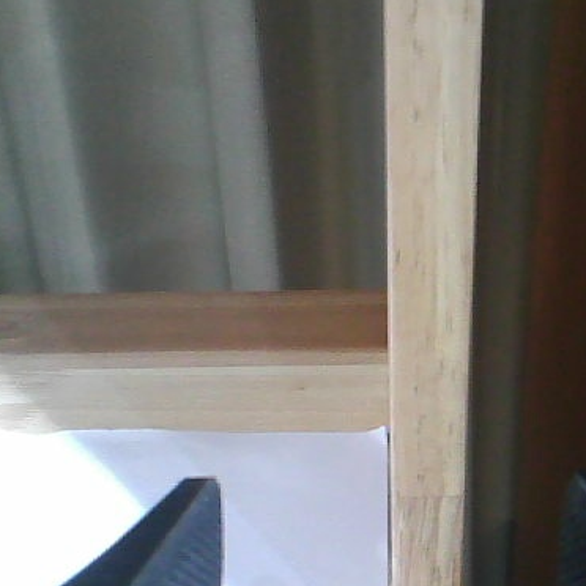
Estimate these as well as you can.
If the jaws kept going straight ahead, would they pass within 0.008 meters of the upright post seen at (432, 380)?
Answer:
No.
